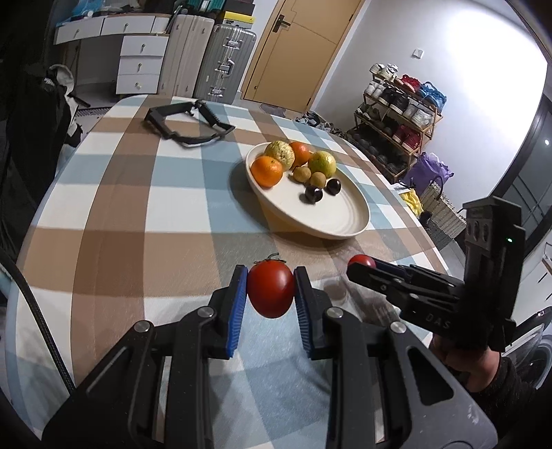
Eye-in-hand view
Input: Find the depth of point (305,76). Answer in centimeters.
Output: roughly 214.5 centimeters
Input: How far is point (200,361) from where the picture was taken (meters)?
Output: roughly 0.054 meters
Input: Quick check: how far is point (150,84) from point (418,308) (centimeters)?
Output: roughly 185.8 centimeters
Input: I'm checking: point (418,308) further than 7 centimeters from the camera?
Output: yes
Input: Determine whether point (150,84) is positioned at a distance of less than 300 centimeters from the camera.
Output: yes
